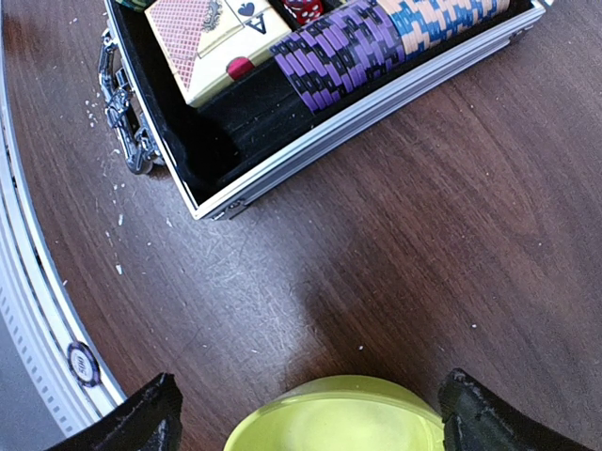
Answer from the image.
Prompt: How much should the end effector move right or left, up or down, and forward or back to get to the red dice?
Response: I can touch the red dice with my fingertips by moving 0.1 in left, 5.2 in up and 4.5 in forward.

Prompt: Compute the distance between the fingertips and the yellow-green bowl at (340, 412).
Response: From the fingertips, the distance to the yellow-green bowl comes to 3.1 in.

